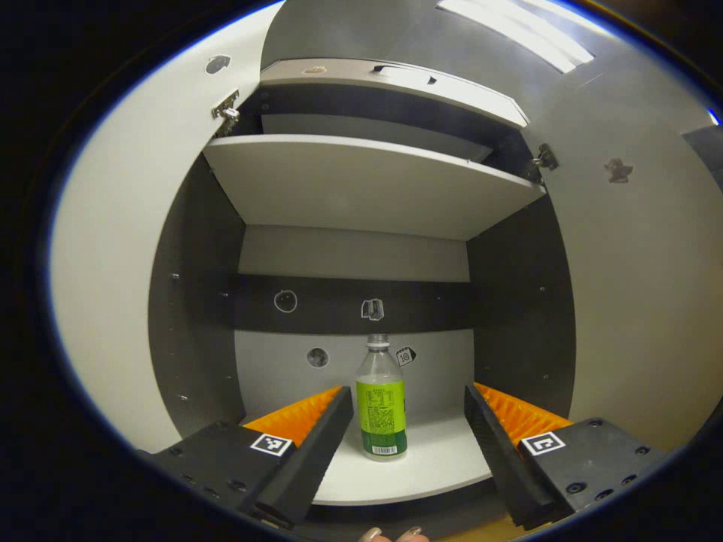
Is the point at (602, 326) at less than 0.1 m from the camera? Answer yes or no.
No

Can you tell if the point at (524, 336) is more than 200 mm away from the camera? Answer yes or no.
Yes

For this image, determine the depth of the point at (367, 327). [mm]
443

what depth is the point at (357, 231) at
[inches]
19.2

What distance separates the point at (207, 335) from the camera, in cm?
28.9

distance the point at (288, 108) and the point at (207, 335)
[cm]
44.1

